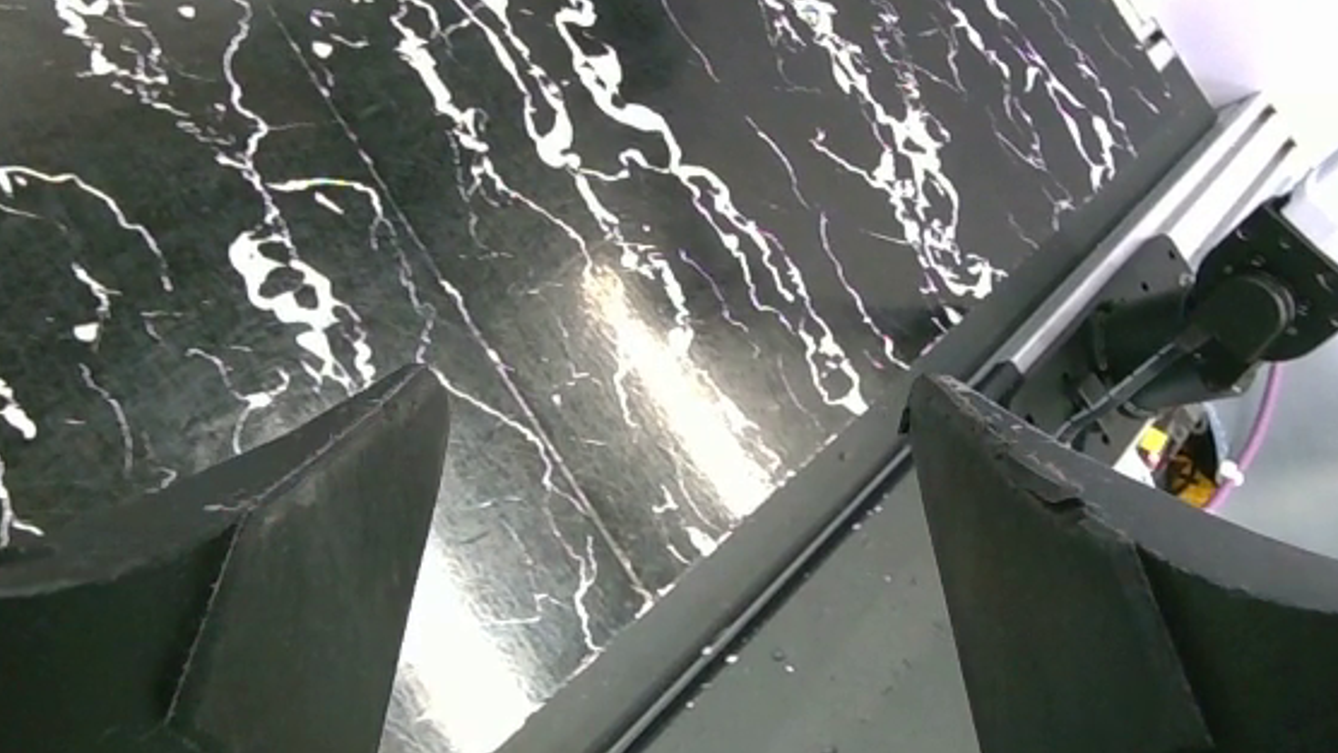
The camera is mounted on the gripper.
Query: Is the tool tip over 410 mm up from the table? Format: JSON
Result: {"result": false}
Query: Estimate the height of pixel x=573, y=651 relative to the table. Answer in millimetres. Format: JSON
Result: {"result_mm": 0}
